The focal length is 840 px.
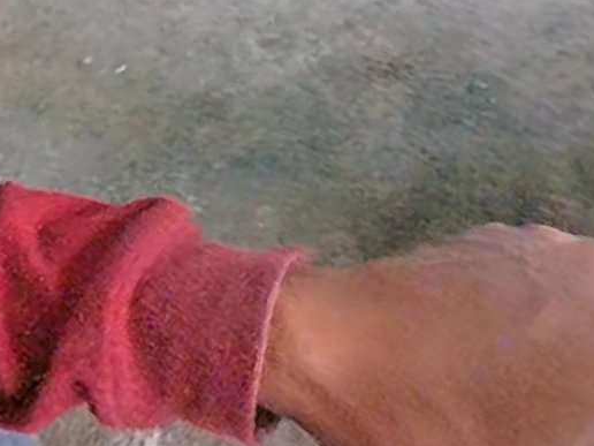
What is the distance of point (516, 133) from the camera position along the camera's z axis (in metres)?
0.765

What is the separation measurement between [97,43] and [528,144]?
1.404 feet

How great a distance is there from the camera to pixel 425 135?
0.760 meters

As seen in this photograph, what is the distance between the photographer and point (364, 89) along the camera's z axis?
0.781 metres

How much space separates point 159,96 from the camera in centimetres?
79.7

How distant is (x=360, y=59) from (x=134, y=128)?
8.94 inches

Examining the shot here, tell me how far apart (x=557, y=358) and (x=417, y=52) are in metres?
0.633

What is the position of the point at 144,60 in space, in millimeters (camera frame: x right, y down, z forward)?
(-155, -163, 830)

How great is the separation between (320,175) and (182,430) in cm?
26.2

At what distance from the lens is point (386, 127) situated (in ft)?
2.518

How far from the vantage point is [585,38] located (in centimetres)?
83.4

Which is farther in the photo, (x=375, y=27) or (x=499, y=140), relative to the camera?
(x=375, y=27)

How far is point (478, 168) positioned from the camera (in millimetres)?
744

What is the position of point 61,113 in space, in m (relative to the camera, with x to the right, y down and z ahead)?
(-0.224, -0.104, 0.775)

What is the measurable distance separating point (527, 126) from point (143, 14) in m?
0.406

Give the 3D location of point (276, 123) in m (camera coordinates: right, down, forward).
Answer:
(-0.020, -0.091, 0.768)

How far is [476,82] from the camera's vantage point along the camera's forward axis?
79.0 cm

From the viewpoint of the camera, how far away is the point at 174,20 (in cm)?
89.5

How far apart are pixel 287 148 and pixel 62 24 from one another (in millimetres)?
278
